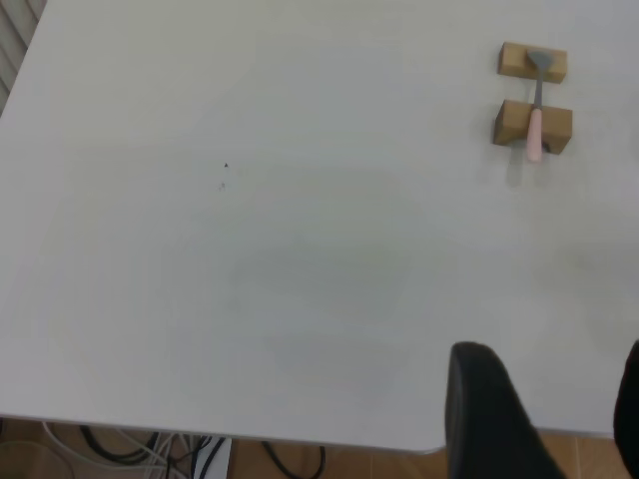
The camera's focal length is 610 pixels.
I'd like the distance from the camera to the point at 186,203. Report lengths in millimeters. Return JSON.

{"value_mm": 521}

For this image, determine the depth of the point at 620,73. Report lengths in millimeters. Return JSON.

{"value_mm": 590}

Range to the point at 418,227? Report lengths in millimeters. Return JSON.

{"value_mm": 516}

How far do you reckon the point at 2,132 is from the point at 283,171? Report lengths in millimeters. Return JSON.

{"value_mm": 252}

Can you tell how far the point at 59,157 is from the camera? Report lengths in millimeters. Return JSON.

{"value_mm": 538}

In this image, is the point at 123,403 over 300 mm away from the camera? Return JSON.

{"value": true}

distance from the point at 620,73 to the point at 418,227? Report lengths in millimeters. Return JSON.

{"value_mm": 262}

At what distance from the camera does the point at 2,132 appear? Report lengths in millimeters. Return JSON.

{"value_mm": 548}

